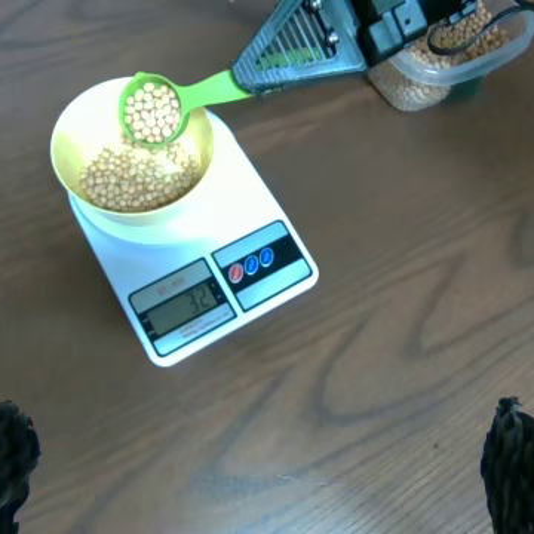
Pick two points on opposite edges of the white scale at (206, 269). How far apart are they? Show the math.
True span ≈ 14.9 cm
Edge pixels: (113, 287), (270, 194)
Span in the image = sqrt((270 - 113)^2 + (287 - 194)^2) = 182 px
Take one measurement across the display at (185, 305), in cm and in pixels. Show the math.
True span ≈ 5.2 cm
Edge pixels: (151, 325), (211, 292)
Span in the image = sqrt((211 - 151)^2 + (325 - 292)^2) = 68 px
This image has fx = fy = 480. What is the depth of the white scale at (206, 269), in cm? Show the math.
Depth = focal length * true span / span in the image = 480 * 14.9 / 182 = 39.3 cm
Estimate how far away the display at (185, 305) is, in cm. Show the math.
Depth = focal length * true span / span in the image = 480 * 5.2 / 68 = 36.7 cm
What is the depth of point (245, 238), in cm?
39.6
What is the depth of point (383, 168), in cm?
46.2
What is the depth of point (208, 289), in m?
0.380
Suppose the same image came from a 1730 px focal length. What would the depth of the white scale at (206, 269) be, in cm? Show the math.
Depth = focal length * true span / span in the image = 1730 * 14.9 / 182 = 141.6 cm
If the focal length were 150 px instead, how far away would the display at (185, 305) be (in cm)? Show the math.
Depth = focal length * true span / span in the image = 150 * 5.2 / 68 = 11.5 cm
